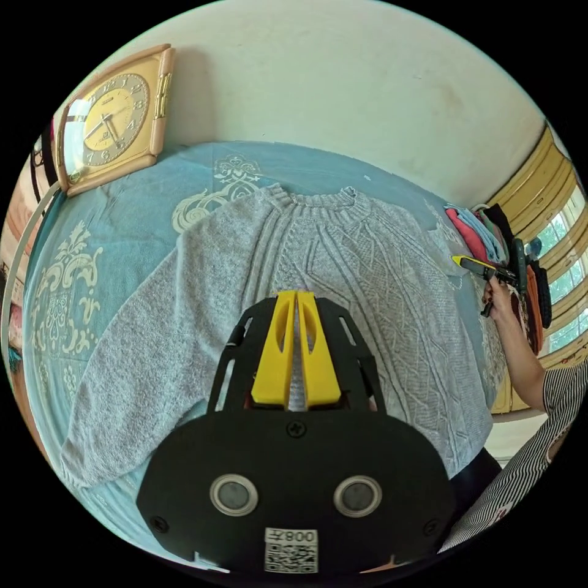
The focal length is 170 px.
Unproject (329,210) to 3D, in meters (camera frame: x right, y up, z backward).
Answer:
(0.094, 0.247, -0.434)

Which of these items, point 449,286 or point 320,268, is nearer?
point 320,268

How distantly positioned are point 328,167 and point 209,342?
2.401ft

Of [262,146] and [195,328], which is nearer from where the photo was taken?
[195,328]

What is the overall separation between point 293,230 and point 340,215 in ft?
0.55

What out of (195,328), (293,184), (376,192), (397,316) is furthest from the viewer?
(376,192)

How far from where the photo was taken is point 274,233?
35.6cm

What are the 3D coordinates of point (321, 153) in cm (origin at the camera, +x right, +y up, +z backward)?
(11.9, 67.3, -61.7)

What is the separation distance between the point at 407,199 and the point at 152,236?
105.5 cm

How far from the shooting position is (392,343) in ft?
1.07

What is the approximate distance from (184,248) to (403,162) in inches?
50.17

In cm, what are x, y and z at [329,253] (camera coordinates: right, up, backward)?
(7.5, 10.3, -37.5)

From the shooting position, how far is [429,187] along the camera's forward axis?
95.1cm

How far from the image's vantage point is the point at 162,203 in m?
0.33

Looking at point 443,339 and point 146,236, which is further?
point 443,339

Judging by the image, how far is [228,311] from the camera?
27.0cm

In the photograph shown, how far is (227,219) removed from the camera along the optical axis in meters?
0.34

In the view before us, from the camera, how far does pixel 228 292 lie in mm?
282

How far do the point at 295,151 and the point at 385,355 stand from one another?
0.80 m

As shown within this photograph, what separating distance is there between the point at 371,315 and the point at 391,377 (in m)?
0.14

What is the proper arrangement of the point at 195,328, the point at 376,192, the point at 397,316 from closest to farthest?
the point at 195,328, the point at 397,316, the point at 376,192

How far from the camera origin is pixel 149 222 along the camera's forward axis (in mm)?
305

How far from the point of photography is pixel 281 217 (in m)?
0.38
